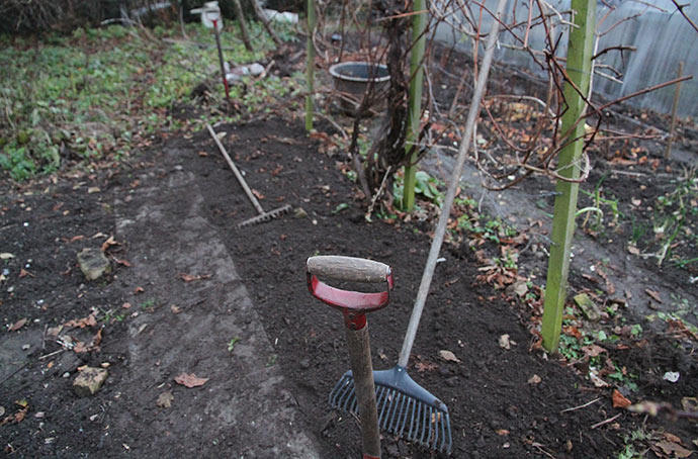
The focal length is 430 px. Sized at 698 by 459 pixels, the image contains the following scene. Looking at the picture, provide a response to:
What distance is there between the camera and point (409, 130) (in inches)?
125

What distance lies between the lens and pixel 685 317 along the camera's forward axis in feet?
8.36

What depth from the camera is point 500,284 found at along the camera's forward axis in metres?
2.69

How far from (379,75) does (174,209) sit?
3.32m

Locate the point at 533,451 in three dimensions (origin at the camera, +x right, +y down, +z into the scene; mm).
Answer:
(760, 914, 1750)

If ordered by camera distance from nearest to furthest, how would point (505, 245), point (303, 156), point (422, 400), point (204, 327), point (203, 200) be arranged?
point (422, 400) → point (204, 327) → point (505, 245) → point (203, 200) → point (303, 156)

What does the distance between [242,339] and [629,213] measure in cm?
334

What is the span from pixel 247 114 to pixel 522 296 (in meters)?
4.13

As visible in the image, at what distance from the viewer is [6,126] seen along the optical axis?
4.56 meters

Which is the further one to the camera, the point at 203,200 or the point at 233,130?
the point at 233,130

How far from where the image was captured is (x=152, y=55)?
7914 mm

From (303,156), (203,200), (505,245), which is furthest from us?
(303,156)

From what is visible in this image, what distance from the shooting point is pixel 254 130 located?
16.3 feet

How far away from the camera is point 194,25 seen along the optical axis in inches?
396

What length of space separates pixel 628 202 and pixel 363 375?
350cm

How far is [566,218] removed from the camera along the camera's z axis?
1927 mm

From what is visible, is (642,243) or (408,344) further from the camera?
(642,243)

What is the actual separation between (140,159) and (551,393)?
4.35 metres

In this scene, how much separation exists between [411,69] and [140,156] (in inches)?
125

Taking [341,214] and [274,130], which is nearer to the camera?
[341,214]

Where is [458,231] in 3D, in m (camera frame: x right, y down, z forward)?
(0.85, 0.01, 3.28)

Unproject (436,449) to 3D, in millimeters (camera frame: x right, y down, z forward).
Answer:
(362, 911, 1760)

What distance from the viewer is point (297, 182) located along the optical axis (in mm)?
3939
